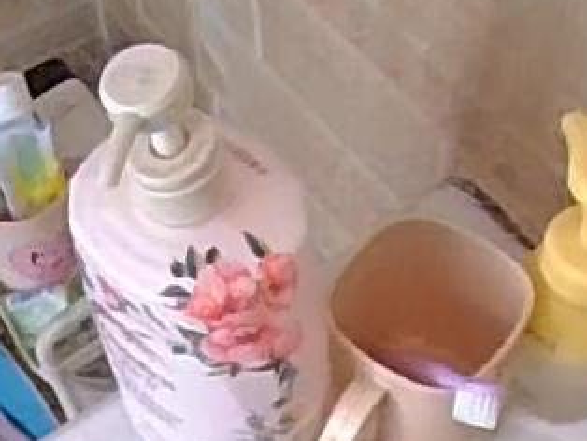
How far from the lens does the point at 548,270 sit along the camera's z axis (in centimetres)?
51.3

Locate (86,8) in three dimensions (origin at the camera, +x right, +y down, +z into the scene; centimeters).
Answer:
(-20.3, -20.9, 112.5)

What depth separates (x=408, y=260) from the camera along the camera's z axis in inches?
21.65

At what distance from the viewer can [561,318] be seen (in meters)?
0.52

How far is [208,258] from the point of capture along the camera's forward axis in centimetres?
40.8

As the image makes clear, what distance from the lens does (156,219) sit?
0.41 metres

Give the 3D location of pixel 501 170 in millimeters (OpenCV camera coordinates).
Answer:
(115, -27, 649)

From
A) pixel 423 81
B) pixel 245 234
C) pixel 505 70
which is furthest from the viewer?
pixel 423 81

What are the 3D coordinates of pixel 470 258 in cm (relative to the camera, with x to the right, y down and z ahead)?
(8.3, 1.8, 54.8)

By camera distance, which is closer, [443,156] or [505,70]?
[505,70]

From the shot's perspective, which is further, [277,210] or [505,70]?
[505,70]

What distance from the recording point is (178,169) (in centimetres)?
39.1

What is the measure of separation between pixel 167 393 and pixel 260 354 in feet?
0.21

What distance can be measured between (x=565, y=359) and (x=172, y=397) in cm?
18.8

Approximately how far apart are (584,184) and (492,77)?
14.0cm

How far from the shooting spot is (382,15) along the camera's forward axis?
676 mm

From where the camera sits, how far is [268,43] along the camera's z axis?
0.83 metres

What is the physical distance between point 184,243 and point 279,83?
45.1cm

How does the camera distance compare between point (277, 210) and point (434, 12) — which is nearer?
point (277, 210)

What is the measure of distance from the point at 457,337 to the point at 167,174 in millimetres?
234

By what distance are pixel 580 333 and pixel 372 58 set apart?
24.7cm

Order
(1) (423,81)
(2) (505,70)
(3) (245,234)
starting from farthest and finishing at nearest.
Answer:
(1) (423,81)
(2) (505,70)
(3) (245,234)

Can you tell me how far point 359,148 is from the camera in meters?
0.78
